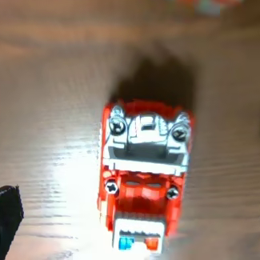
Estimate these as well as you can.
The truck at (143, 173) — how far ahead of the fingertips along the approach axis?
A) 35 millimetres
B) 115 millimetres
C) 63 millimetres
C) 63 millimetres

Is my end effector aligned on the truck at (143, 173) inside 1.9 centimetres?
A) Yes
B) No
B) No

